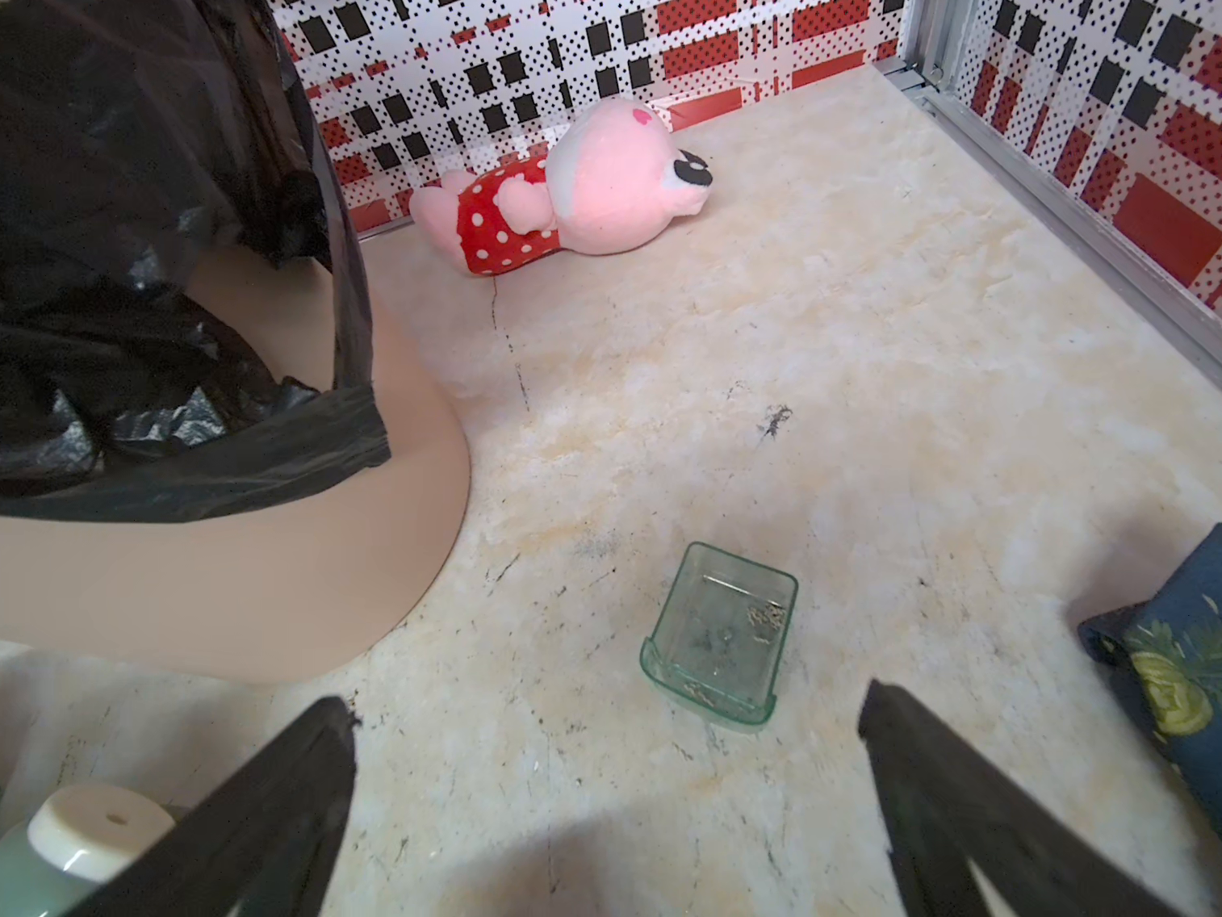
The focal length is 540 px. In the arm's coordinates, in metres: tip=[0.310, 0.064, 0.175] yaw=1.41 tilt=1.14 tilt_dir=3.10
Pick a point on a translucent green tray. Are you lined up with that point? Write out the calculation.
Translucent green tray: pixel (713, 646)
Spot straight below the gripper: (701, 821)
Error right in the picture ≈ 0.013 m
Error up in the picture ≈ 0.064 m
Picture right, in the arm's axes = (cos(yaw), sin(yaw)) = (cos(1.41), sin(1.41)) = (0.160, 0.987)
Picture up, in the arm's axes = (-sin(yaw), cos(yaw)) = (-0.987, 0.160)
Move = error right × picture right + error up × picture up = 0.013 × (0.160, 0.987) + 0.064 × (-0.987, 0.160) = (-0.061, 0.023) m
New position = tip + move = (0.310, 0.064) + (-0.061, 0.023) = (0.249, 0.087) m
Length of the move = √((-0.061)² + 0.023²) = 0.065 m
Lined up (within 0.02 m)? 0.065 ≥ 0.02, so no
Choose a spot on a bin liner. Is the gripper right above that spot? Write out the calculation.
Bin liner: pixel (68, 118)
Spot straight below the gripper: (701, 821)
Error right in the picture ≈ -0.095 m
Error up in the picture ≈ 0.094 m
Picture right, in the arm's axes = (cos(yaw), sin(yaw)) = (cos(1.41), sin(1.41)) = (0.160, 0.987)
Picture up, in the arm's axes = (-sin(yaw), cos(yaw)) = (-0.987, 0.160)
Move = error right × picture right + error up × picture up = -0.095 × (0.160, 0.987) + 0.094 × (-0.987, 0.160) = (-0.108, -0.079) m
New position = tip + move = (0.310, 0.064) + (-0.108, -0.079) = (0.202, -0.015) m
Length of the move = √((-0.108)² + (-0.079)²) = 0.134 m
Lined up (within 0.02 m)? 0.134 ≥ 0.02, so no
